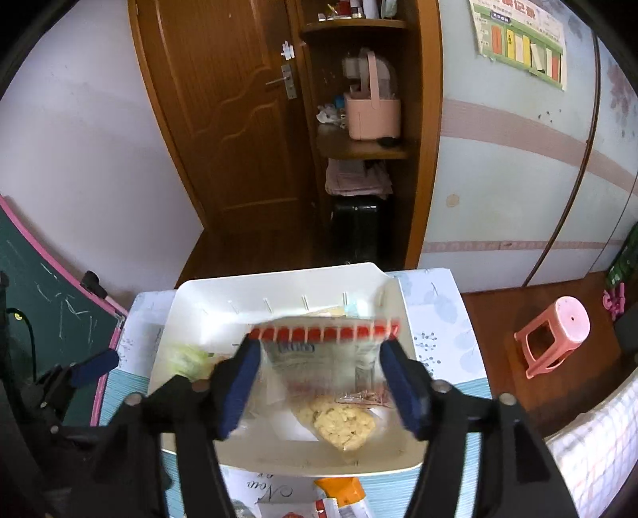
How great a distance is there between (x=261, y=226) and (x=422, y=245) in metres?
1.095

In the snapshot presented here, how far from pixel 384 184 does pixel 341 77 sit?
1.882 feet

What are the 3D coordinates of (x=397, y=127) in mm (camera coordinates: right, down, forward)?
(251, -477, 658)

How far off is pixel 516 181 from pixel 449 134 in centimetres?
33.5

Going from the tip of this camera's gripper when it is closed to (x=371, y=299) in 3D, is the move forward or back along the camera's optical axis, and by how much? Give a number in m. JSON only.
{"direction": "forward", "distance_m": 0.223}

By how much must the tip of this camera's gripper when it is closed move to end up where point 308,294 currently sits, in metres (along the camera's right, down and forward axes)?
(-0.017, -0.008, 0.216)

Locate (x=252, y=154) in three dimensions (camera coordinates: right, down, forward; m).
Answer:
(-0.375, -0.669, 1.211)

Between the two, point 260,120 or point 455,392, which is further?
point 260,120

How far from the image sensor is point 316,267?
4.319 feet

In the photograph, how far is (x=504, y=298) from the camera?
1.021 meters

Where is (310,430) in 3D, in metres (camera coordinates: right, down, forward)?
(-0.012, 0.189, 0.253)

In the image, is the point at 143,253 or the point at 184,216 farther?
the point at 184,216

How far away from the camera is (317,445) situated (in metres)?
0.240

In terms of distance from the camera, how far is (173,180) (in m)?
1.212

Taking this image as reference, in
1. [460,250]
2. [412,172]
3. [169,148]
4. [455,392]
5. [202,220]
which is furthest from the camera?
[202,220]

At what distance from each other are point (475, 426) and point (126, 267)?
1.275 metres

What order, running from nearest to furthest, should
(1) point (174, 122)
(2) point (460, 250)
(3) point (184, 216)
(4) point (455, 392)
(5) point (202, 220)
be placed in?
1. (4) point (455, 392)
2. (2) point (460, 250)
3. (1) point (174, 122)
4. (3) point (184, 216)
5. (5) point (202, 220)

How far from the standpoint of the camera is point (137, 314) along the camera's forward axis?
0.409 metres

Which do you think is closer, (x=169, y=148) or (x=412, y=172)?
(x=412, y=172)

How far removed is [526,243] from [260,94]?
144.0cm

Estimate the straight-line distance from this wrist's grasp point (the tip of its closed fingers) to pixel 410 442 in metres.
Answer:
0.181

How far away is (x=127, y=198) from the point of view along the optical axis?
2.829ft

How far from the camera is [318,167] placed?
48.16 inches

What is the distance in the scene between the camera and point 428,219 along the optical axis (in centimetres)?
75.6

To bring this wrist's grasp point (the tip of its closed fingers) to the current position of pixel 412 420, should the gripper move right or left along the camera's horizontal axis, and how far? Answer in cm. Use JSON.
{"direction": "right", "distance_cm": 3.1}

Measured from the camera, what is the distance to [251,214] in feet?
4.971

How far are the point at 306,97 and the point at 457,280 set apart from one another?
1.127m
